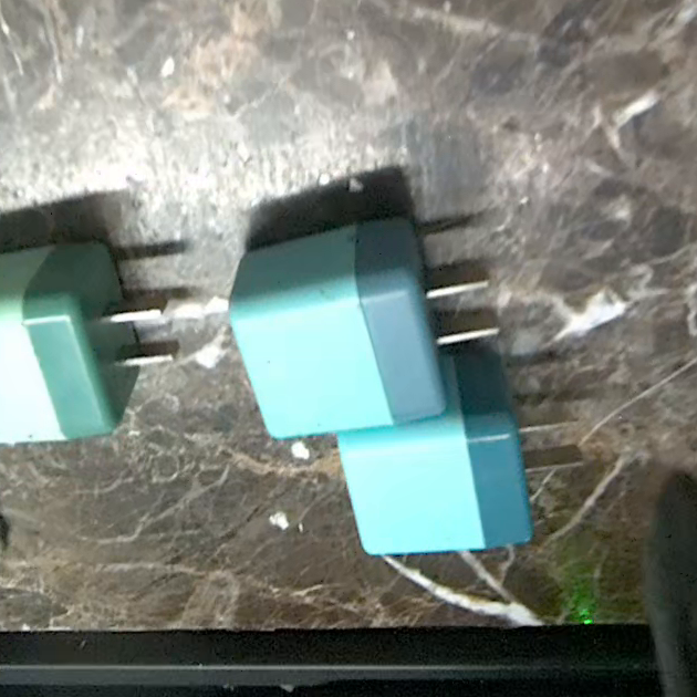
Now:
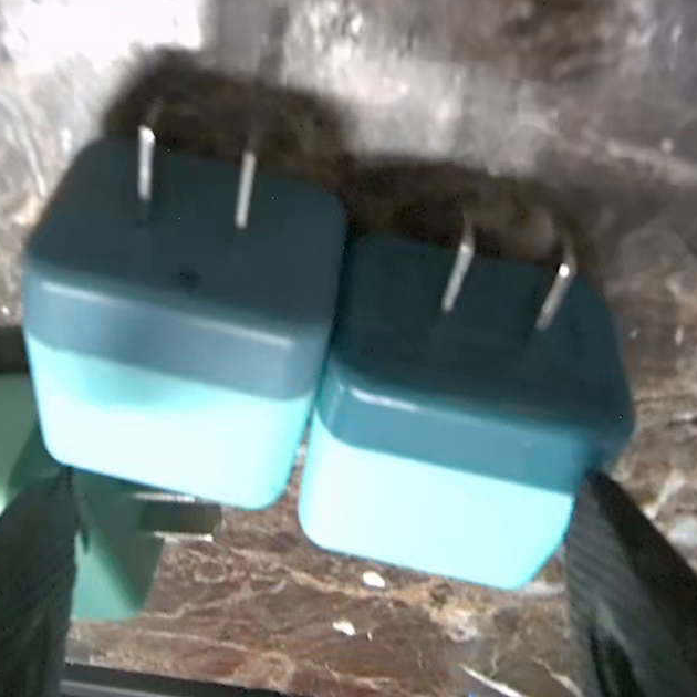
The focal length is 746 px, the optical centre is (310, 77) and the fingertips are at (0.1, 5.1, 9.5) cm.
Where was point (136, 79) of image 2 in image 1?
out of view
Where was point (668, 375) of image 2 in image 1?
[481, 192]
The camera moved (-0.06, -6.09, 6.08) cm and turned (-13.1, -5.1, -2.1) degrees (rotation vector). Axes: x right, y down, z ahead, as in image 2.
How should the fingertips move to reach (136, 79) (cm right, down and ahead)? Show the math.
Match in image 1: out of view, so can't triangulate
Estimated depth ≈ 10.8 cm
Right of the camera = (x − centre x) × depth ÷ focal length = (136 − 310) × 10.8 ÷ 746 = -2.5 cm
Down from the camera = (y − centre y) × depth ÷ focal length = (79 − 77) × 10.8 ÷ 746 = 0.0 cm
From the fingertips = (right, down, depth) − fingertips = (-2.5, 0.0, 10.8) − (0.1, 5.1, 9.5) = (-2.6, -5.1, 1.3) cm
Between the fingers? no
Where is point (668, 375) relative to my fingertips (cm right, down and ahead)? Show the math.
Match in image 1: (481, 192)
Lens distortion: small
Without the rotation = (481, 192) rotated by (13.1, 5.1, 2.1) degrees = (549, 29)
Shift in y = 29 − 375 = -346 px
Pixels from centre = 29 − 77 = -48 px
Depth = (focal length × move down − pixels from centre × move ahead) ÷ shift = (746 × (-6.09) − (-48) × 6.08) ÷ (-346) = (-4543.14 − (-291.84)) ÷ (-346) = -4251.3 ÷ (-346) = 12.3 cm
Right of the camera ≈ 5.9 cm
Down from the camera ≈ 4.6 cm
From the fingertips = (right, down, depth) − fingertips = (5.9, 4.6, 12.3) − (0.1, 5.1, 9.5) = (5.8, -0.5, 2.8) cm
Between the fingers? no
